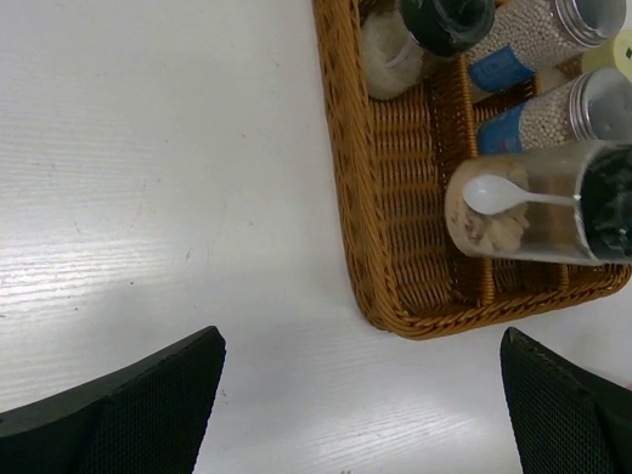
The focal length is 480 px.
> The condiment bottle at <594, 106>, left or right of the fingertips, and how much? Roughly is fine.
Right 6 inches.
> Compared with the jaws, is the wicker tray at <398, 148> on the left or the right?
Right.
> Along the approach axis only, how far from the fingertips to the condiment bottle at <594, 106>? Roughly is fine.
About 8 inches.
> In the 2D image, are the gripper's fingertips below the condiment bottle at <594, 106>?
Yes.
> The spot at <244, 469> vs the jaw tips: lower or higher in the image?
Lower.
